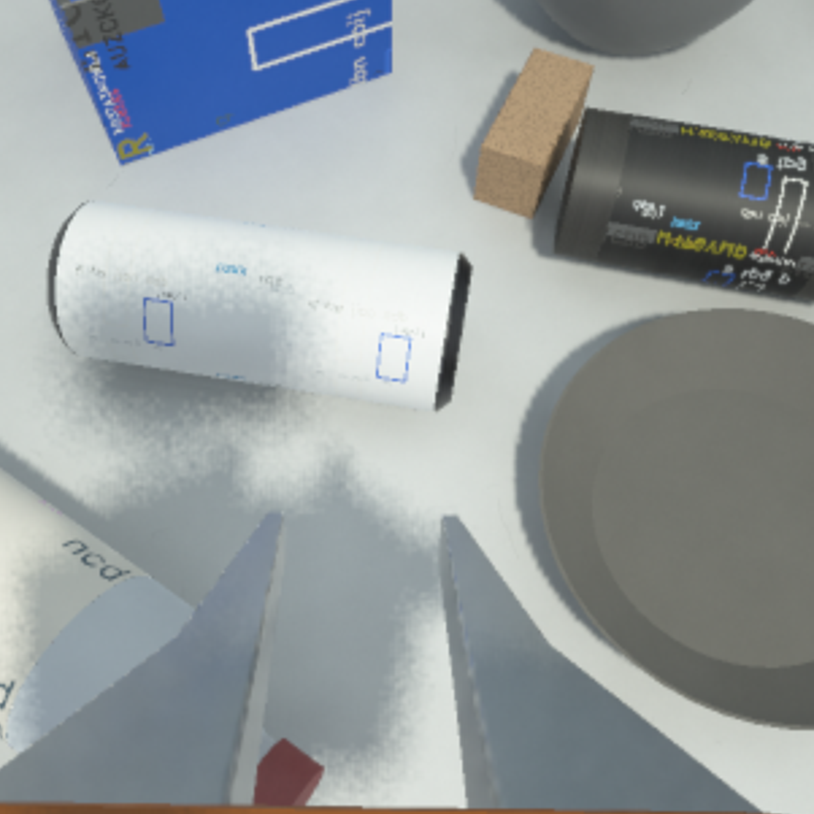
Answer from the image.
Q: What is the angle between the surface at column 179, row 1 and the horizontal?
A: Roughly 90°.
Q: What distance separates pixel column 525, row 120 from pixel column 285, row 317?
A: Roughly 13.1 centimetres.
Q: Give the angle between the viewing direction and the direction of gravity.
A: Roughly 28°.
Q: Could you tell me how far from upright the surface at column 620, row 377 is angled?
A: Roughly 46°.
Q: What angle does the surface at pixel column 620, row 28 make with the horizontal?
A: Roughly 64°.
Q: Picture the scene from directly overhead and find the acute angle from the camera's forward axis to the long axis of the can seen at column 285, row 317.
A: Roughly 83°.
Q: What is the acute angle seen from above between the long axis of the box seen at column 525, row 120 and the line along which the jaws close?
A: Roughly 66°.
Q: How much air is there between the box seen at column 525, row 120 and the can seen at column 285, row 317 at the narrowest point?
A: Roughly 5.3 centimetres.
